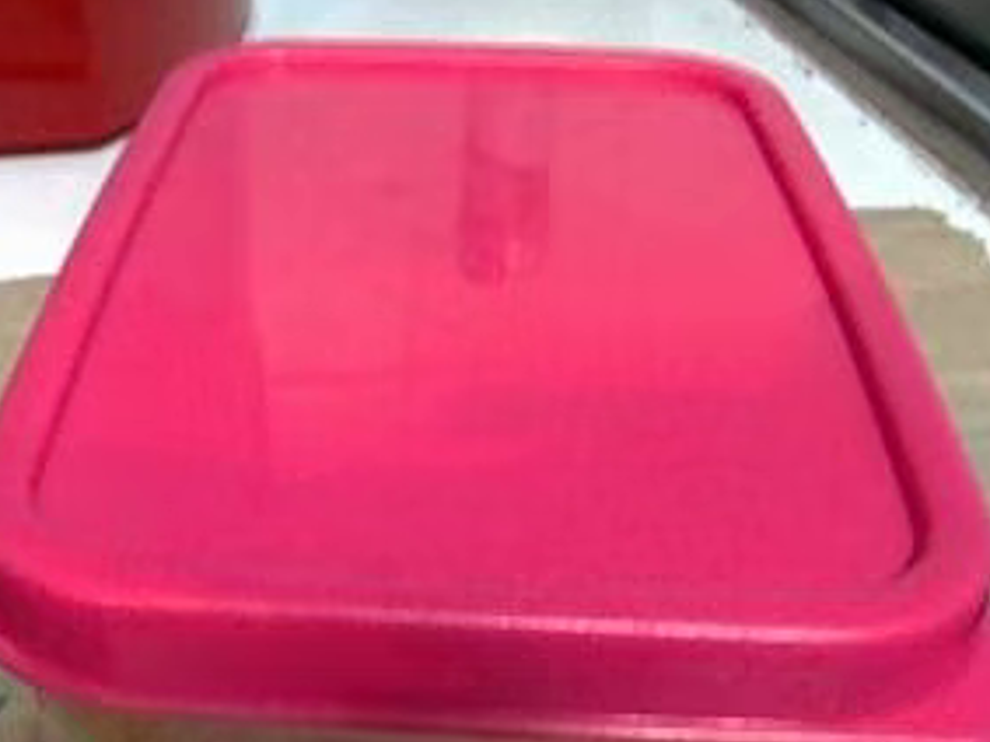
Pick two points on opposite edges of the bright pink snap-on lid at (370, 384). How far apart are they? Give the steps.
Real size: about 6.0 cm
Endpoints: (18, 367), (944, 413)
Size in pixels = sqrt((944 - 18)^2 + (413 - 367)^2) = 927 px
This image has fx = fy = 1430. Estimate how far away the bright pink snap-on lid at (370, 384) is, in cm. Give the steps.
Depth = focal length * real size / size in pixels = 1430 * 6.0 / 927 = 9.3 cm
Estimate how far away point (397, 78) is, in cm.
14.1
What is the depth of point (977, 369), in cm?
20.8
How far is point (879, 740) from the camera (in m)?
0.073
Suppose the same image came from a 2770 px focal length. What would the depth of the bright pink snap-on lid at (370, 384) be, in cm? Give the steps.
Depth = focal length * real size / size in pixels = 2770 * 6.0 / 927 = 17.9 cm
